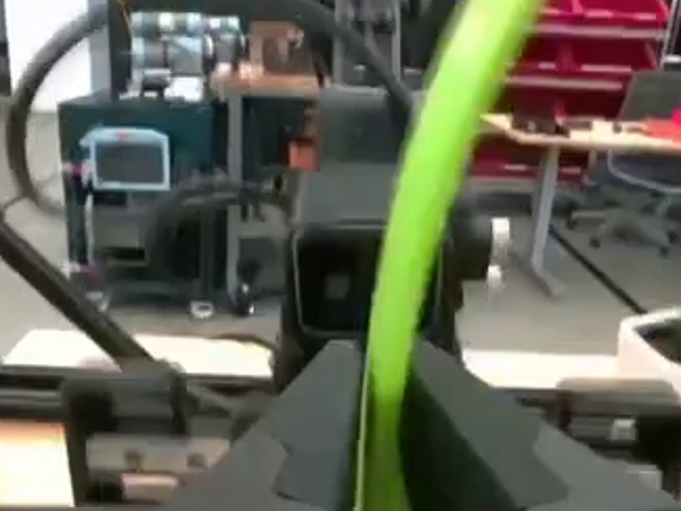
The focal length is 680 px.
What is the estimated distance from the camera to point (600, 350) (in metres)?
2.67

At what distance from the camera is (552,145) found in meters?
3.10

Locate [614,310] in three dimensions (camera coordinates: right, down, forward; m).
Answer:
(1.206, 0.245, 3.053)

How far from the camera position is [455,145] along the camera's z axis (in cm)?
8.4

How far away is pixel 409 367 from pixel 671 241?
4220 millimetres

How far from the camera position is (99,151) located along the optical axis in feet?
8.09

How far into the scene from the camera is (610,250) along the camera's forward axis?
380.9 cm

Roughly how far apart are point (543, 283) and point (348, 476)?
10.977 ft

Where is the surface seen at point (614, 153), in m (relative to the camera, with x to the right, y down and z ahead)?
(1.356, -0.505, 3.425)

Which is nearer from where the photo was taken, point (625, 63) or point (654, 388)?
point (654, 388)

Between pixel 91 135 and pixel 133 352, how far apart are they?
207.3 cm

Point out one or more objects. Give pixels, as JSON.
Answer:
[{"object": "green handle", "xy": [418, 223]}]

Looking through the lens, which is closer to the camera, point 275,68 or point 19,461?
point 19,461

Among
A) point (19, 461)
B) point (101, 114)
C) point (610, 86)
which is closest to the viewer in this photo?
point (19, 461)

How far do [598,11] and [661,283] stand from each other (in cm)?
165.9

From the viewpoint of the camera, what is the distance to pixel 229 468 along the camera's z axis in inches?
2.57

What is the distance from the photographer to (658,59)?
4.02 m

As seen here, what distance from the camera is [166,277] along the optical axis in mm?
2735
